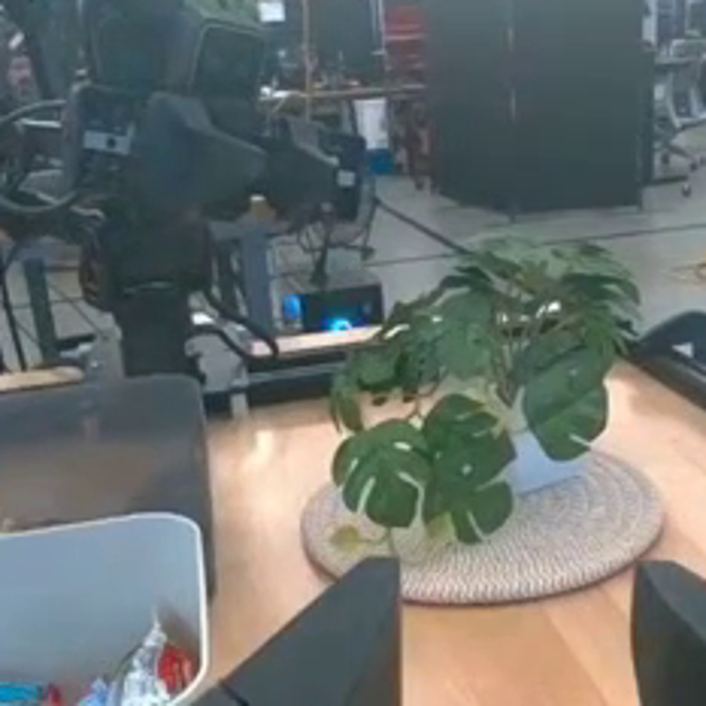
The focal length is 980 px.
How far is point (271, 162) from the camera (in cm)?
59.1
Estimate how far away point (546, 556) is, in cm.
48.2
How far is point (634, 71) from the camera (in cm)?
438.8
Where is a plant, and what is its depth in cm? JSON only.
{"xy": [486, 359], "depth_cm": 49.1}
